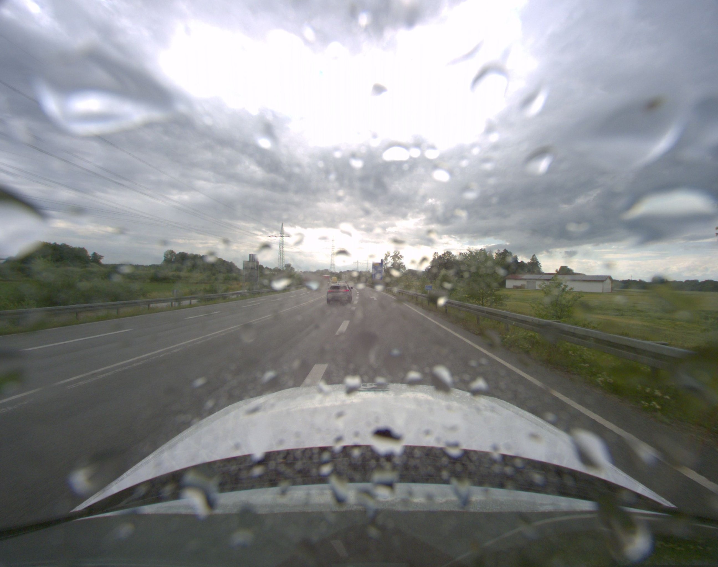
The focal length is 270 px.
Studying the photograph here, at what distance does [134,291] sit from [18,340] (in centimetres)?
3412

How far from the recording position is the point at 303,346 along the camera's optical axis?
6.47m

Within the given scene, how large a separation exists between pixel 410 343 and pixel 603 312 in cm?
4965

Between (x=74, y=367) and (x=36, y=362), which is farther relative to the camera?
(x=36, y=362)

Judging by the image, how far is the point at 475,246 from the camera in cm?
2472

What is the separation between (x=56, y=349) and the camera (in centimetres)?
668

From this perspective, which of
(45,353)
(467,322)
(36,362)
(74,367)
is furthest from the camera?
(467,322)

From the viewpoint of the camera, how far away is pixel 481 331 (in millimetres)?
7822

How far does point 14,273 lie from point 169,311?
311 ft

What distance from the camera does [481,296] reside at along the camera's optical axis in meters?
25.2

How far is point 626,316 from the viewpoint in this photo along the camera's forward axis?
3483cm

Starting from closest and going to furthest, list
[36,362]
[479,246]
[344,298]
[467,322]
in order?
[36,362] → [467,322] → [344,298] → [479,246]

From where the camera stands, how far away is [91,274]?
7991 centimetres

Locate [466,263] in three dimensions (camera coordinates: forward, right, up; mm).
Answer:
(25279, 9626, 1730)

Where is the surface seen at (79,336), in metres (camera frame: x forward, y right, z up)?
(8.58, -9.10, -1.72)

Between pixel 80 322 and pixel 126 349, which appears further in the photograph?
pixel 80 322

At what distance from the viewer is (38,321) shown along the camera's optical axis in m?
10.7

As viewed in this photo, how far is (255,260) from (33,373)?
107ft

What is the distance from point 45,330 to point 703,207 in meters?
22.5

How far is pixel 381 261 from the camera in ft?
233

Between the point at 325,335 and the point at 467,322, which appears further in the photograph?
the point at 467,322

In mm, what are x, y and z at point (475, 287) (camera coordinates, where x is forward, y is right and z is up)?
(25277, 10482, -525)

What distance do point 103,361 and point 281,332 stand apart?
4063mm
